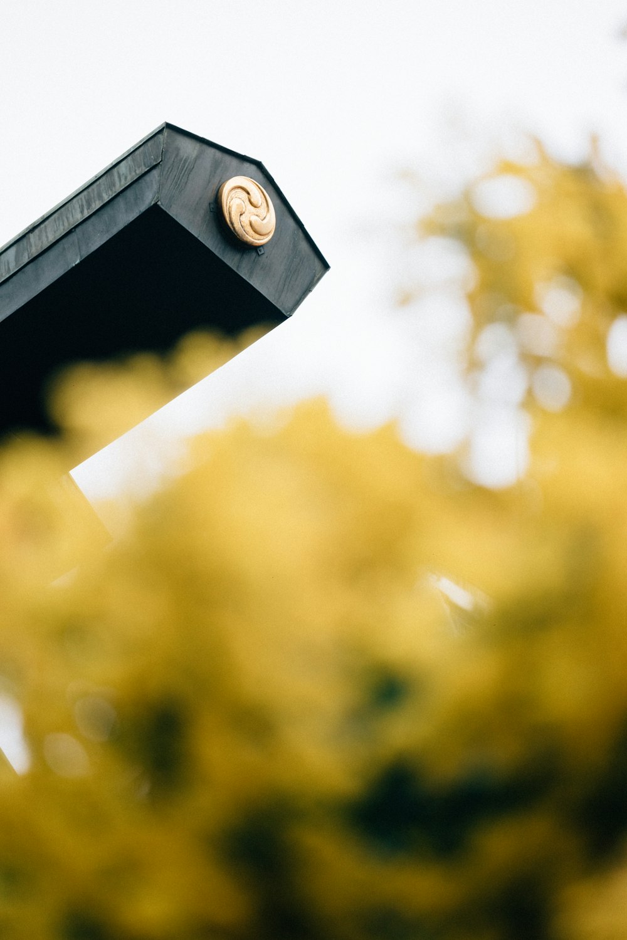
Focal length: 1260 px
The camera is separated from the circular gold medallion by 329 cm.
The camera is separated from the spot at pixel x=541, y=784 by 173 cm.
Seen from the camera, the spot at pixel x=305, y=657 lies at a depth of 171 cm.
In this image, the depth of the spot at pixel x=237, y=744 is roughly 172 cm.
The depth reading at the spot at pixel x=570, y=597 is 171 cm.
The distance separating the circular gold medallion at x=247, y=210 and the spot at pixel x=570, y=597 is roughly 187 cm.
